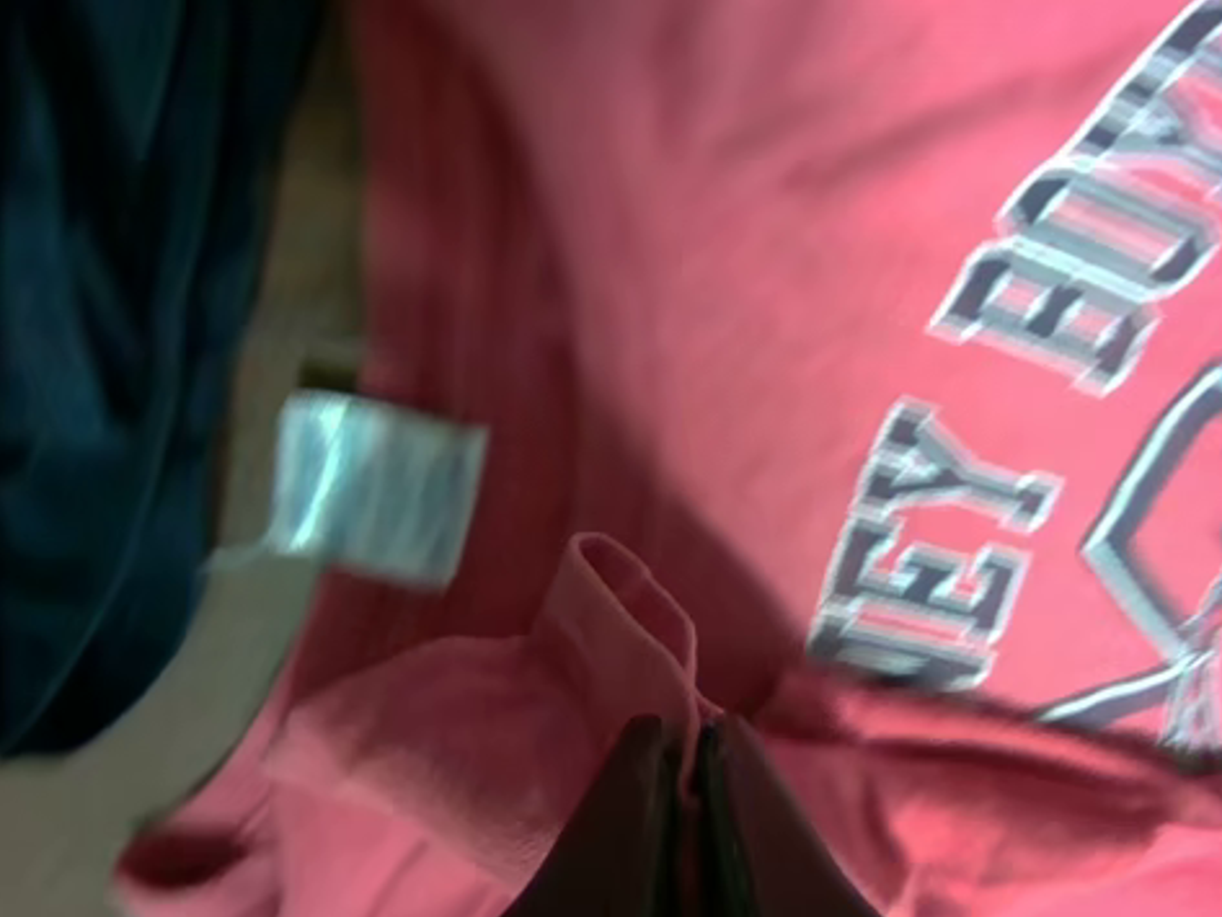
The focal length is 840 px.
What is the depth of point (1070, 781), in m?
0.203
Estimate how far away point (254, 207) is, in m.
0.142
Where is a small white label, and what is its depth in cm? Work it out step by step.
Position in the image: (375, 463)
Edges: (276, 465), (470, 510)
Apparent size = √((470 − 276)² + (510 − 465)²) = 199 px
Physical size ≈ 3.6 cm
Depth = focal length × physical size ÷ apparent size = 840 × 3.6 ÷ 199 = 15.2 cm
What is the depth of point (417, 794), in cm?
15.9
